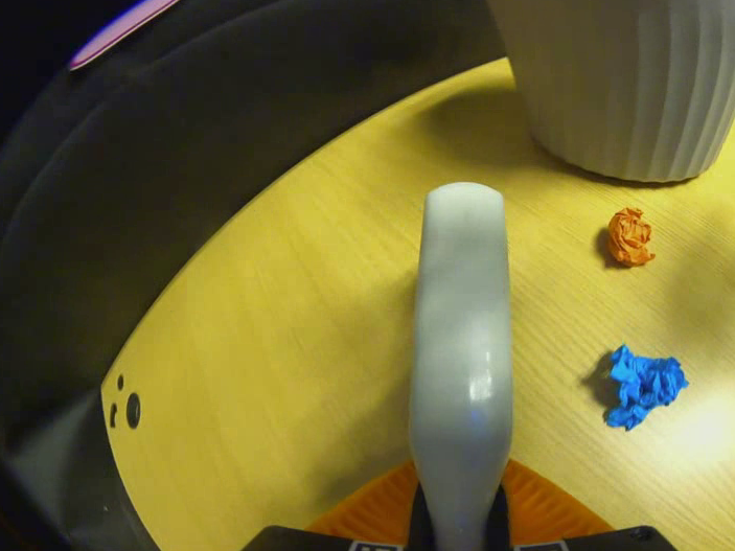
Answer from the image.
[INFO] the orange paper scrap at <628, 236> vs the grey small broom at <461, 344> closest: the grey small broom
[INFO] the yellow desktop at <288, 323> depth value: 23.8 cm
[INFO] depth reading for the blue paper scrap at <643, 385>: 10.9 cm
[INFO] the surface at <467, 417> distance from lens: 8.4 cm
